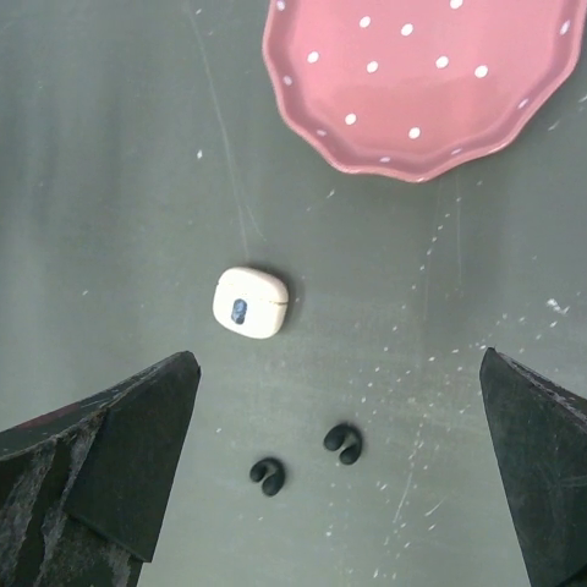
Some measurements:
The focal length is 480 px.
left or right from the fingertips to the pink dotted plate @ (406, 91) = right
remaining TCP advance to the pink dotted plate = 210 mm
